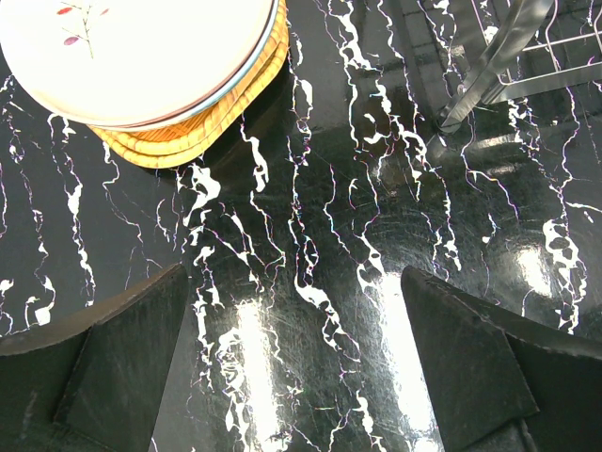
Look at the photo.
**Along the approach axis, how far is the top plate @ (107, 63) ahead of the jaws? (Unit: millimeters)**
179

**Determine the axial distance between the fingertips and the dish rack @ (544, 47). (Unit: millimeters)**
267

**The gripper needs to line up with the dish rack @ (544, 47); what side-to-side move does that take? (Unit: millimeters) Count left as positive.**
-225

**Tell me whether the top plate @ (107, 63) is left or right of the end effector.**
left

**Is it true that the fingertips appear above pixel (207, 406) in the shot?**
yes

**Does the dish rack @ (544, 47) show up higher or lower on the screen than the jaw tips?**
higher

